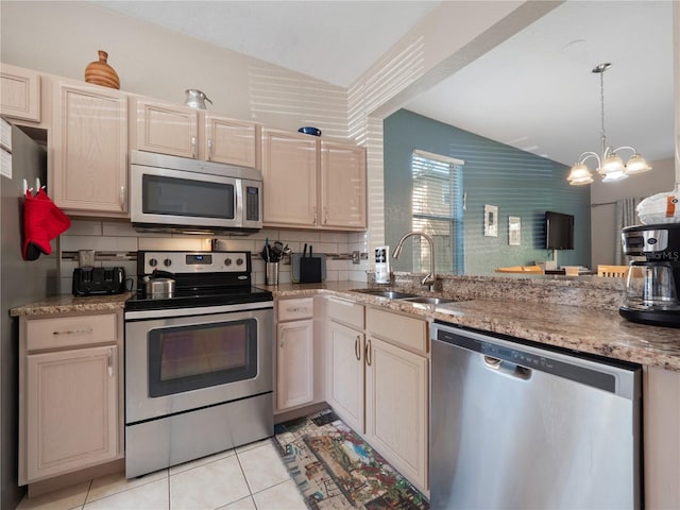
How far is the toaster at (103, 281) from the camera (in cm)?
172.9
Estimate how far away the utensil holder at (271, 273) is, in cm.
242.2
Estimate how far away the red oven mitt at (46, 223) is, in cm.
143.4
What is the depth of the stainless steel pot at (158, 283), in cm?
170.9
